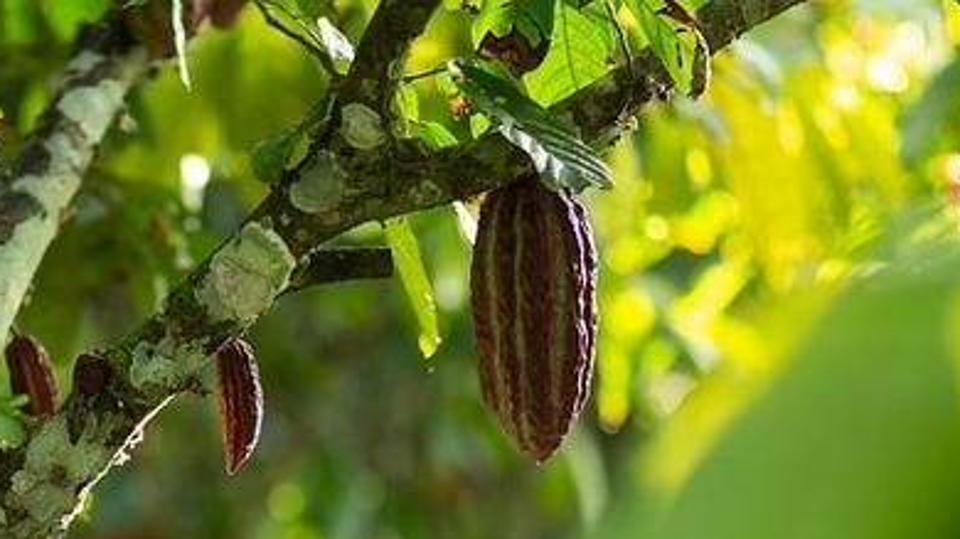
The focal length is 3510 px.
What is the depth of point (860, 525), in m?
1.16
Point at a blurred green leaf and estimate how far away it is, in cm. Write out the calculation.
Location: (532, 126)
Endpoints: (454, 62), (609, 185)
Apparent span = √((609 − 454)² + (185 − 62)²) = 198 px
True span ≈ 11.3 cm
Depth = focal length × true span ÷ apparent span = 3510 × 11.3 ÷ 198 = 200.3 cm
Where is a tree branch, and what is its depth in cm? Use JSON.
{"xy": [38, 195], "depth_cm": 244.1}
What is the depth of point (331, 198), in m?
2.08
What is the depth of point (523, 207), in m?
2.14
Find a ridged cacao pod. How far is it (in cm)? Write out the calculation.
Location: (535, 311)
Endpoints: (530, 178), (537, 461)
Apparent span = √((537 − 530)² + (461 − 178)²) = 283 px
True span ≈ 17.6 cm
Depth = focal length × true span ÷ apparent span = 3510 × 17.6 ÷ 283 = 218.3 cm
